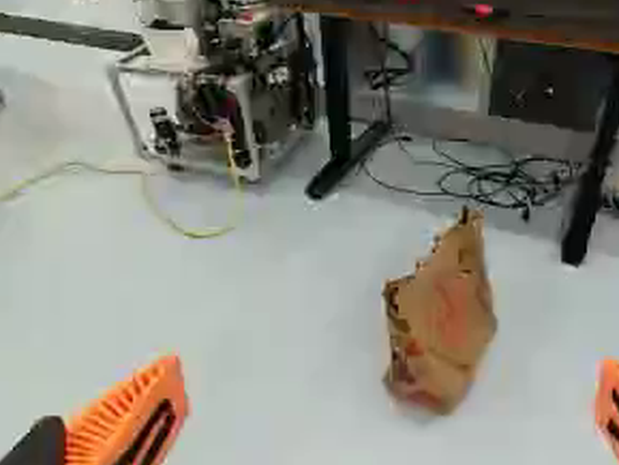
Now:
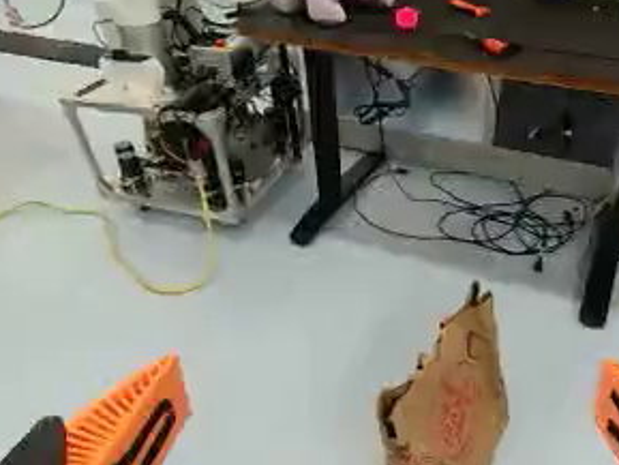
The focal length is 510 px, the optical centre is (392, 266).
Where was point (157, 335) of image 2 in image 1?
[188, 273]
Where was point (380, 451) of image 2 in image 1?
[385, 356]
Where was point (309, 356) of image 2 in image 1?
[324, 286]
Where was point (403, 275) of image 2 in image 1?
[406, 223]
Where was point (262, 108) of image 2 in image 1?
[280, 79]
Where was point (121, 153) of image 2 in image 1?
[155, 117]
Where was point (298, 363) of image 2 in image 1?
[315, 290]
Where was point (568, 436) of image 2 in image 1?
[548, 349]
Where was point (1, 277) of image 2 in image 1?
[51, 224]
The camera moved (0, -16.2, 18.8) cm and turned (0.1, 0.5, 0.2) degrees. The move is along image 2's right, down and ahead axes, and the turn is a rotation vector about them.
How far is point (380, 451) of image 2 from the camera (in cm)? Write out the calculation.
Same point in image 1: (385, 356)
Lens distortion: small
With the camera's turn undone = (385, 356) rotated by (-0.1, -0.5, -0.2) degrees = (381, 357)
Disparity in y = 357 - 451 = -94 px
Pixels from centre = 357 - 266 = 91 px
Depth = (focal length · move down - pixels from centre · move ahead) / disparity = (510 · (-16.2) - 91 · 18.8) / (-94) = (-8262 - 1710.8) / (-94) = -9972.8 / (-94) = 106.1 cm
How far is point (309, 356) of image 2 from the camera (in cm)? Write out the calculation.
Same point in image 1: (324, 286)
Lens distortion: small
With the camera's turn undone = (324, 286) rotated by (-0.1, -0.5, -0.2) degrees = (320, 287)
Disparity in y = 287 - 356 = -69 px
Pixels from centre = 287 - 266 = 21 px
Depth = (focal length · move down - pixels from centre · move ahead) / disparity = (510 · (-16.2) - 21 · 18.8) / (-69) = (-8262 - 394.8) / (-69) = -8656.8 / (-69) = 125.5 cm
